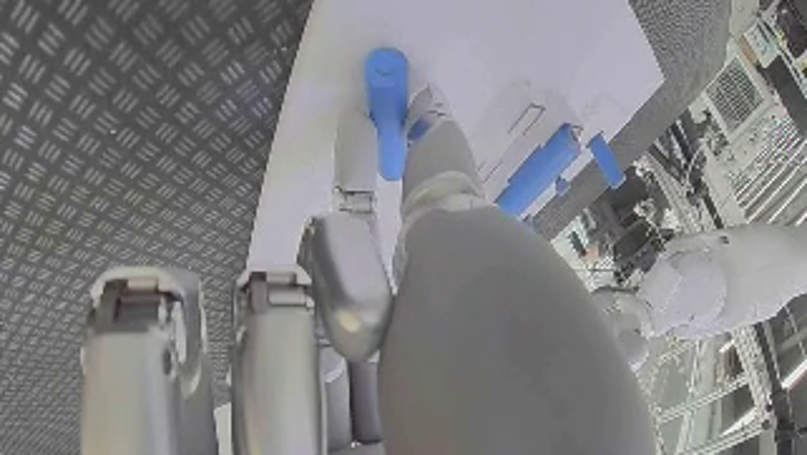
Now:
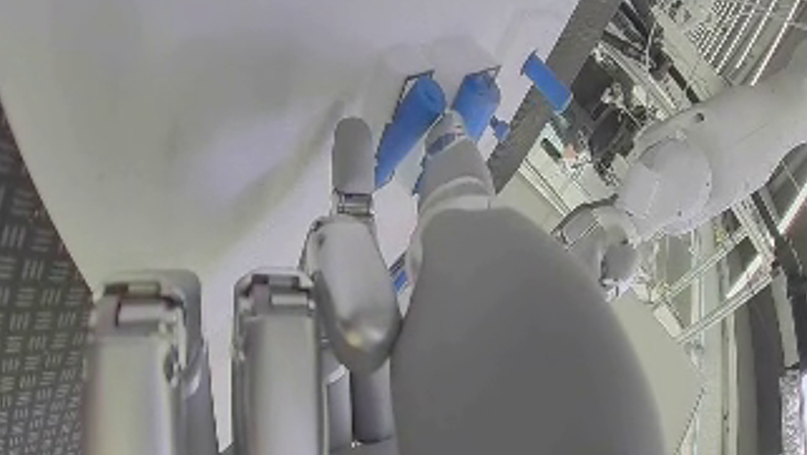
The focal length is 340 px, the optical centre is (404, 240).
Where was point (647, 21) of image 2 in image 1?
[692, 147]
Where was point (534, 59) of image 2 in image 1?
[599, 138]
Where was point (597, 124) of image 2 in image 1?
[625, 232]
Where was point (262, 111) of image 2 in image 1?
[444, 74]
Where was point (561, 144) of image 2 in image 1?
[587, 241]
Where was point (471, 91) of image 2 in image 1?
[563, 134]
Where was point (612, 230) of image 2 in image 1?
[628, 316]
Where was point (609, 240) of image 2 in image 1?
[625, 324]
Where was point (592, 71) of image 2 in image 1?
[631, 180]
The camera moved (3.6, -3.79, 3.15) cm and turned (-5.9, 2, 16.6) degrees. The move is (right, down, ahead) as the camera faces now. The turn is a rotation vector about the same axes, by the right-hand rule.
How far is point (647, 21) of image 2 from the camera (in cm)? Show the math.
Match in image 1: (692, 147)
Lens distortion: too large to triangulate
Depth by eye: about 56.8 cm
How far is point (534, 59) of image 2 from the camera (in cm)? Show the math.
Match in image 1: (599, 138)
Lens distortion: too large to triangulate
Depth by eye: about 23.7 cm
